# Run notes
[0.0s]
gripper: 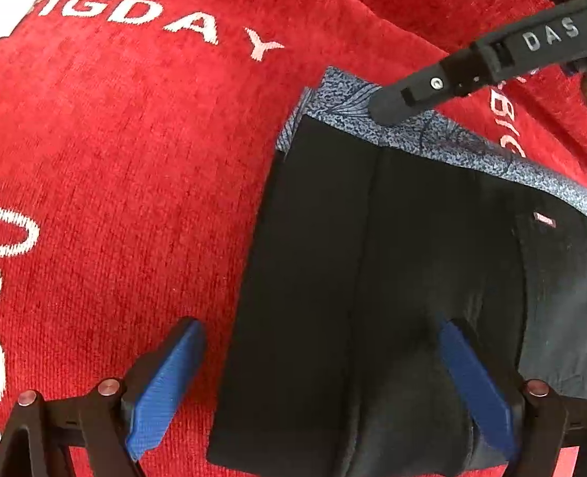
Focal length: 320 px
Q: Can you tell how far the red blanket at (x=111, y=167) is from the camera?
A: 11.8 centimeters.
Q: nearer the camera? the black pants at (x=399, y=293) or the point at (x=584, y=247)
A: The black pants at (x=399, y=293).
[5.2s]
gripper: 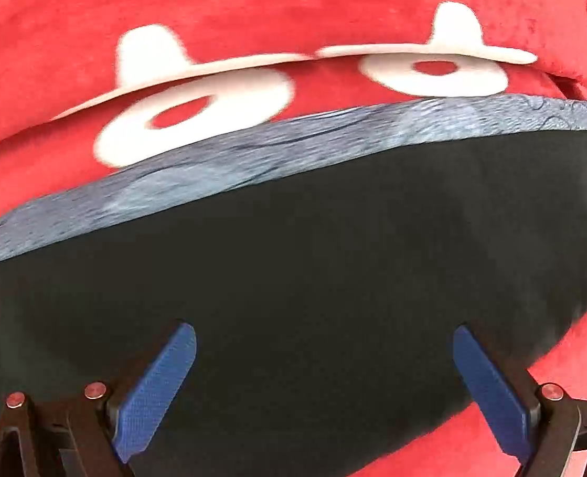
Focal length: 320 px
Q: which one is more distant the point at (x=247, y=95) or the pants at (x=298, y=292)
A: The point at (x=247, y=95).
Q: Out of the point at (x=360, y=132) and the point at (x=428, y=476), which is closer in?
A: The point at (x=428, y=476).
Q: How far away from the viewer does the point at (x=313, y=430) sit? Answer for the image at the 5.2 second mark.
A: 14.4 centimeters.
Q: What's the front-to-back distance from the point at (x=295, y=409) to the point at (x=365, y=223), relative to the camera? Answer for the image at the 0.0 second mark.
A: 3.0 centimeters.
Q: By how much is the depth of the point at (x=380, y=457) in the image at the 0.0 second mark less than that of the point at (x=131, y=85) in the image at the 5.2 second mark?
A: 4.8 centimeters.
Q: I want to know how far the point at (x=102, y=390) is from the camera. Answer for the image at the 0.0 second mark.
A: 7.0 centimeters.
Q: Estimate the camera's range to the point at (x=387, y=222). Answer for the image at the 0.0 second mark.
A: 13.2 centimeters.
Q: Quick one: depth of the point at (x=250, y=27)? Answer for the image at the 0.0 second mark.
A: 16.8 centimeters.
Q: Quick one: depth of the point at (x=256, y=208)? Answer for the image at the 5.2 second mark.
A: 18.0 centimeters.
